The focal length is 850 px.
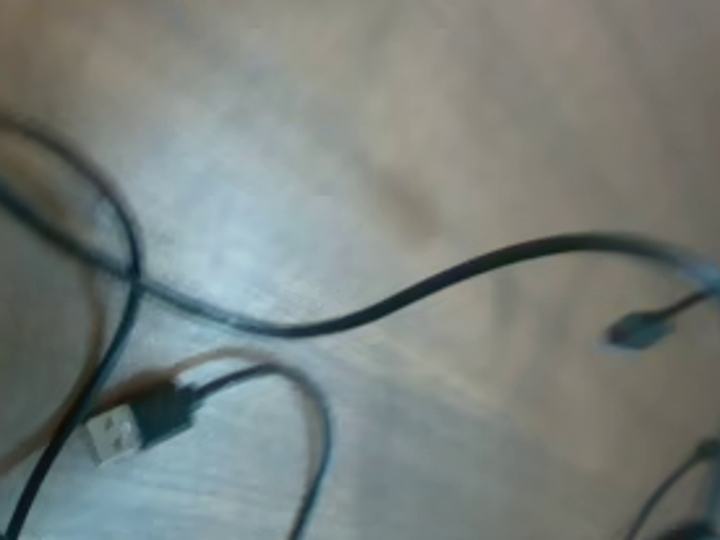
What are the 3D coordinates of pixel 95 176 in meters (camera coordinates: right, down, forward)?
(-0.061, -0.022, 0.190)

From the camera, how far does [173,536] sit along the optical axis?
0.254 m

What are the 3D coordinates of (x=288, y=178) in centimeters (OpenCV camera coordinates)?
(-2.1, -2.6, 24.2)

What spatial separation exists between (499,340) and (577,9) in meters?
0.133

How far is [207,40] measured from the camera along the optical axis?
0.669 feet

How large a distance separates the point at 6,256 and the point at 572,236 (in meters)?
0.277

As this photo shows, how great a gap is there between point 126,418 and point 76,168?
0.239 feet

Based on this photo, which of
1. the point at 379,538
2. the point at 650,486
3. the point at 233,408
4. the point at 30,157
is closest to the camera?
the point at 30,157

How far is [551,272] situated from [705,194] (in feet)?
0.512

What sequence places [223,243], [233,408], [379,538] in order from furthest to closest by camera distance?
[379,538] → [233,408] → [223,243]

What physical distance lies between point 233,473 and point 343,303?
0.066 meters

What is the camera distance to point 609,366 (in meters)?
0.493

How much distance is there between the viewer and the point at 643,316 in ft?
1.654

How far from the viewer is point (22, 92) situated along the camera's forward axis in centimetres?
16.9

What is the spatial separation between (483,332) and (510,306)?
17 mm

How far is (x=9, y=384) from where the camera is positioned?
188mm

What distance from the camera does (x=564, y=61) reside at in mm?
341

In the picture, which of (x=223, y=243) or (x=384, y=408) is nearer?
(x=223, y=243)

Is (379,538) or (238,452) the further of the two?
(379,538)

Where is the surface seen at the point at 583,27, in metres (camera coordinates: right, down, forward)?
(0.078, -0.088, 0.342)

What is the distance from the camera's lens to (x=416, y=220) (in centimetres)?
29.9

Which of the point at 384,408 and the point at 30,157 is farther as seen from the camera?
the point at 384,408

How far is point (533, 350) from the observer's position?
1.343ft
